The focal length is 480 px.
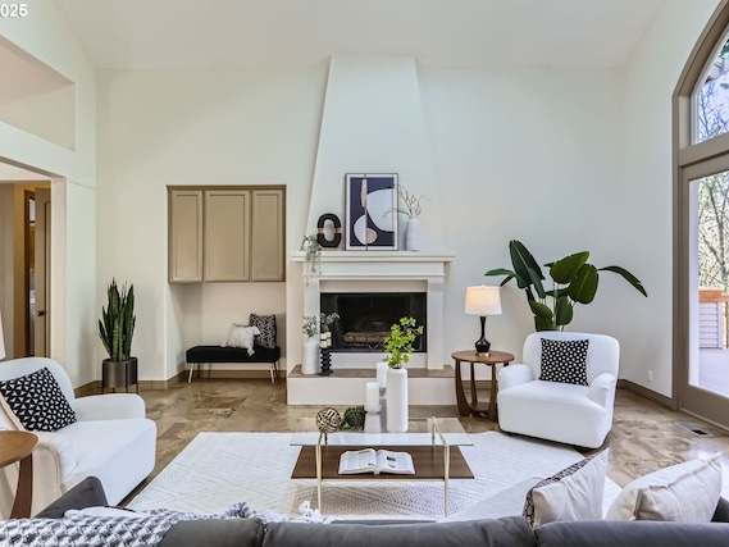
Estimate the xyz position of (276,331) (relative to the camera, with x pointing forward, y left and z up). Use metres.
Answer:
(6.55, 1.20, -0.78)

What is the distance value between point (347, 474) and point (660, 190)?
4.64m

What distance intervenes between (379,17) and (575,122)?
2.71 meters

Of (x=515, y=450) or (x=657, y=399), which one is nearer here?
(x=515, y=450)

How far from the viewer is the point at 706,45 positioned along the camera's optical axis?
178 inches

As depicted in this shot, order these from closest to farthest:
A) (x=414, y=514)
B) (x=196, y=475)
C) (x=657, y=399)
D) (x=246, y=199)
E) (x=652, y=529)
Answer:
(x=652, y=529) < (x=414, y=514) < (x=196, y=475) < (x=657, y=399) < (x=246, y=199)

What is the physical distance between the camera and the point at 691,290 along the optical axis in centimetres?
473

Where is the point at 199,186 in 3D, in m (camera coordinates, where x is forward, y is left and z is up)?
(6.09, 2.07, 1.09)

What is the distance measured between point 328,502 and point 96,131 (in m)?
5.40

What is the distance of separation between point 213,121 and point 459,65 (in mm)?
3144

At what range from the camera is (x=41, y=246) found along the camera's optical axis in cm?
639

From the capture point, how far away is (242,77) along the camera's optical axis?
603 cm

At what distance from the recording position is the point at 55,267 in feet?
18.0

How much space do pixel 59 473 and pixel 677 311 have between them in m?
5.40

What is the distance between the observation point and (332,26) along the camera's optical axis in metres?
5.54

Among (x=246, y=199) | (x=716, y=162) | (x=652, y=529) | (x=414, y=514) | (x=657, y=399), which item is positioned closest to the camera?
(x=652, y=529)

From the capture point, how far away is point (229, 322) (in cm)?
671

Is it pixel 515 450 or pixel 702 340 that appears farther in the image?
pixel 702 340

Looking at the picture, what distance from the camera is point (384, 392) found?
10.7ft

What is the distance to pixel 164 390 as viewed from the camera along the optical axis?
5.93 metres

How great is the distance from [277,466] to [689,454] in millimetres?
3185

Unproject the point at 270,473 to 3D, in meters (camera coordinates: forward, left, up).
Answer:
(3.44, 0.66, -1.42)

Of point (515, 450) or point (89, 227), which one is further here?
point (89, 227)
